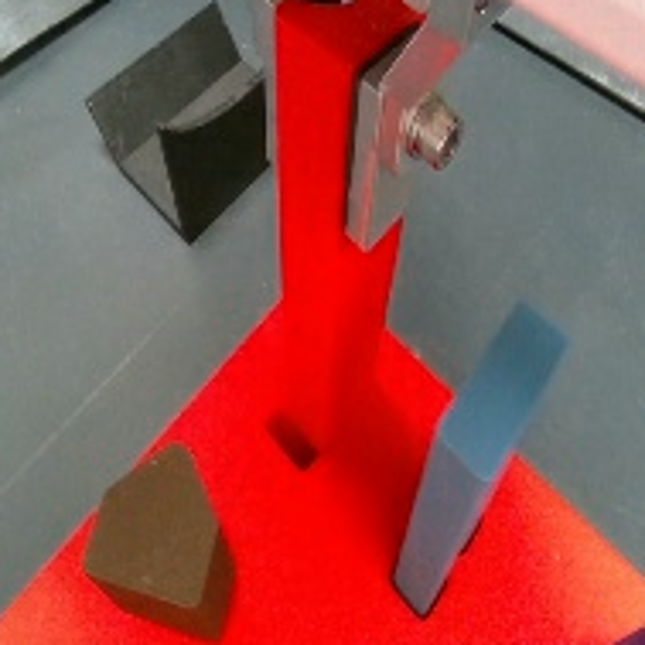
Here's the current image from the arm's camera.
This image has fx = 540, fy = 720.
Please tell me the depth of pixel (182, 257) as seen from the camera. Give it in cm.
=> Looks like 34.5 cm.
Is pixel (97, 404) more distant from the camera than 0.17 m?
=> yes
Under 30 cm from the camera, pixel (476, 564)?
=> yes
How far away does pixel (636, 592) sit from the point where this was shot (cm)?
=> Maybe 21.2 cm.
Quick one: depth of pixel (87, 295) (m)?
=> Pixel (87, 295) sits about 0.332 m away.
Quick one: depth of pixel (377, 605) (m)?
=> About 0.210 m from the camera.
